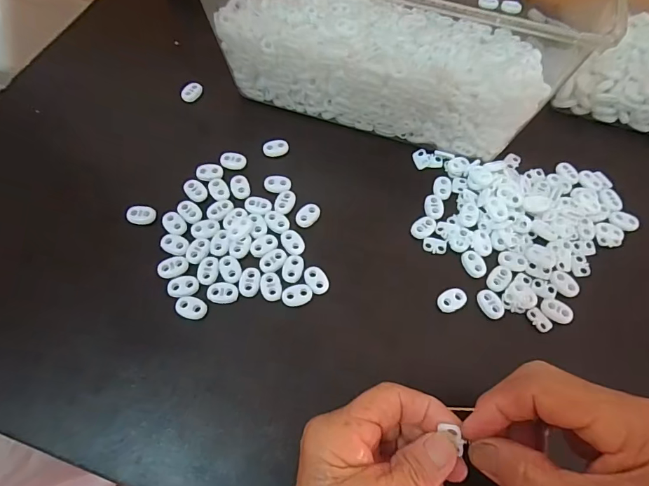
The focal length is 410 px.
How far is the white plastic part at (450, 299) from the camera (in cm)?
30.6
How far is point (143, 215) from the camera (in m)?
0.328
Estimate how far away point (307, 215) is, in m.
0.333
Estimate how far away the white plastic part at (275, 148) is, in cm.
36.7
